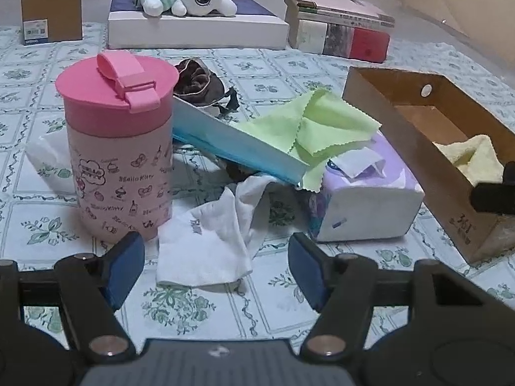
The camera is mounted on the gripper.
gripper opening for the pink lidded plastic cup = 79 millimeters
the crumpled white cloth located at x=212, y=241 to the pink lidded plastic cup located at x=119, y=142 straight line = 120 millimeters
